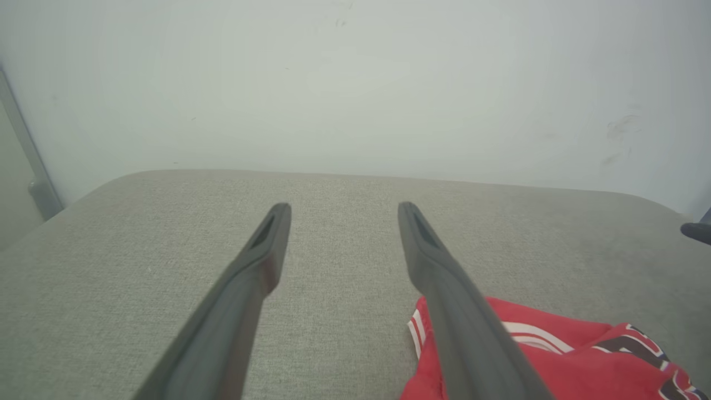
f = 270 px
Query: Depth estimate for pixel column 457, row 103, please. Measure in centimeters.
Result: 62 cm
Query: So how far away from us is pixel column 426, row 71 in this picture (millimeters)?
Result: 581 mm
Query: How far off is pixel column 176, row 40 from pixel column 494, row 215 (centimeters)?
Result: 66 cm
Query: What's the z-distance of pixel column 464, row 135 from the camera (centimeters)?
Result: 65 cm
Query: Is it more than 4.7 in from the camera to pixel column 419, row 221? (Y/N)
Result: N
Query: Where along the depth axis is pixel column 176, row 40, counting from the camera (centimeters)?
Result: 53 cm
